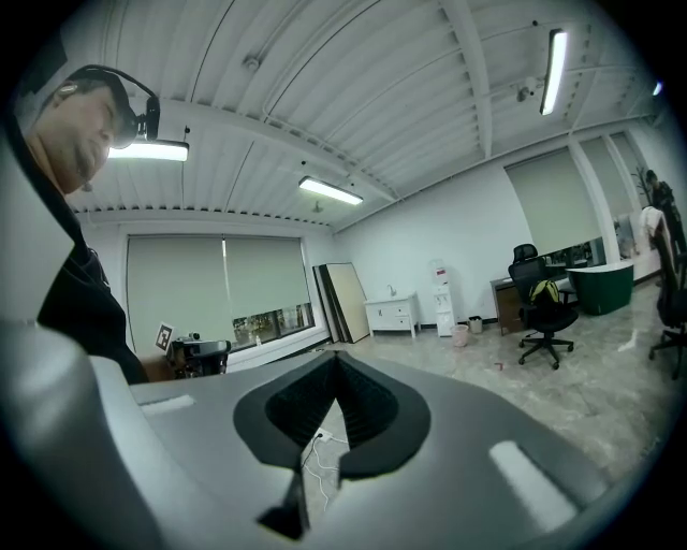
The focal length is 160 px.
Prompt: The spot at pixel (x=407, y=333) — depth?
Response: 121.3 inches, roughly.

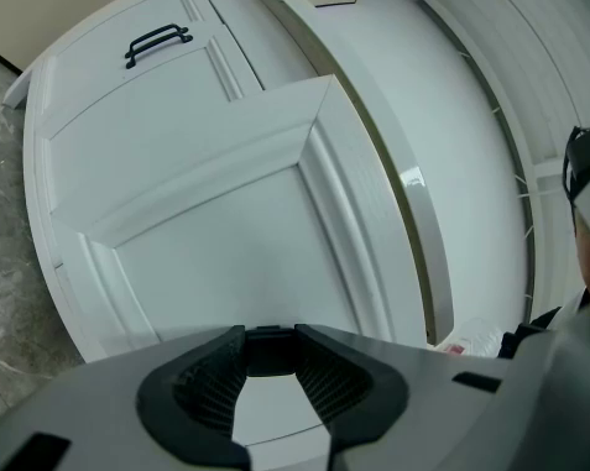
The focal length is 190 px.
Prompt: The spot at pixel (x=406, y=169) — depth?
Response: 9.2 inches, roughly.

